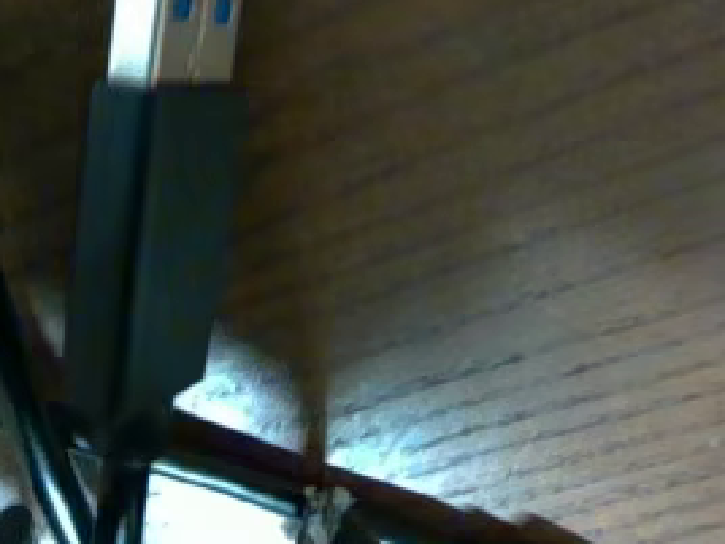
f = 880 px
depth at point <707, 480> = 4 inches
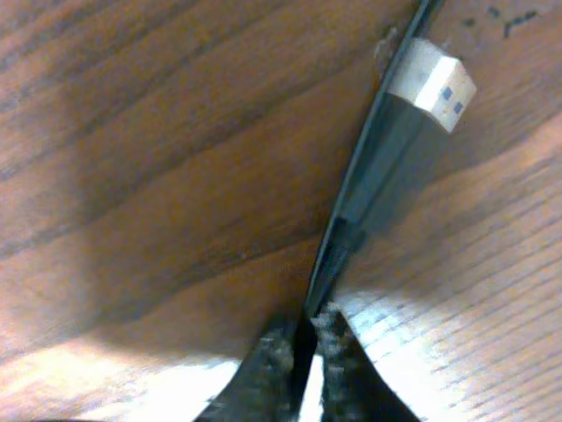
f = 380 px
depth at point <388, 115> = 3 inches
